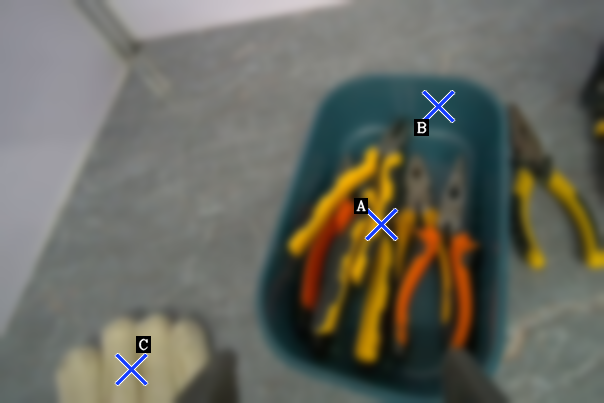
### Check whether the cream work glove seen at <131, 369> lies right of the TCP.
Nope

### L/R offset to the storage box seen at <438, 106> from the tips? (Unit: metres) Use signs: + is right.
+0.105

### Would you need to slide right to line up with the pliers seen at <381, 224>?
Yep

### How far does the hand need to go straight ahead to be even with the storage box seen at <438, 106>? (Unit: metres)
0.249

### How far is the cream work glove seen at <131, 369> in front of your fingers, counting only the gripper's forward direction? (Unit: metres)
0.115

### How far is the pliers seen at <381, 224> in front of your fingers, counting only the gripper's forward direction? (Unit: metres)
0.151

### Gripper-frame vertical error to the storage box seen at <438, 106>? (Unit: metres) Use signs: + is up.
+0.015

